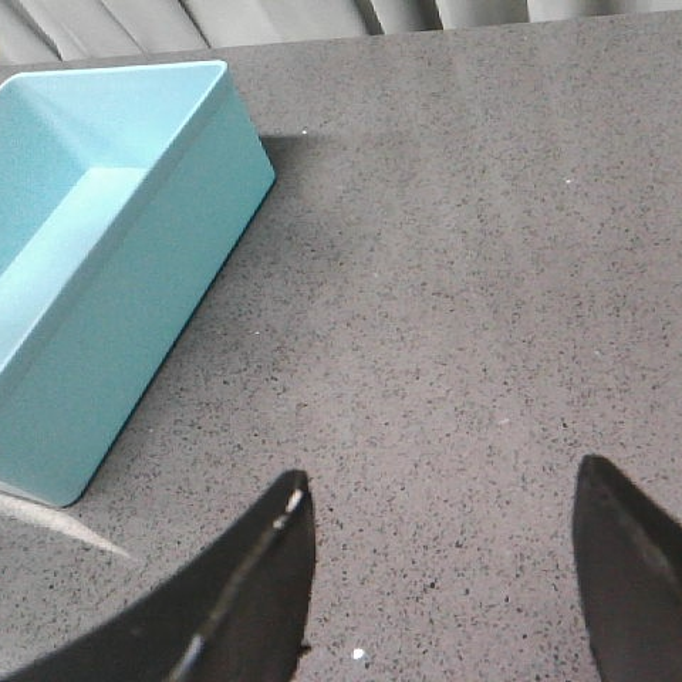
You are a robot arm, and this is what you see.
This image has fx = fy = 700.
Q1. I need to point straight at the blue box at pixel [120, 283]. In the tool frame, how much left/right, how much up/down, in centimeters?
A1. 20.3 centimeters left, 5.8 centimeters down

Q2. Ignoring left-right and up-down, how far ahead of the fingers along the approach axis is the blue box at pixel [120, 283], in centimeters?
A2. Around 31.9 centimeters

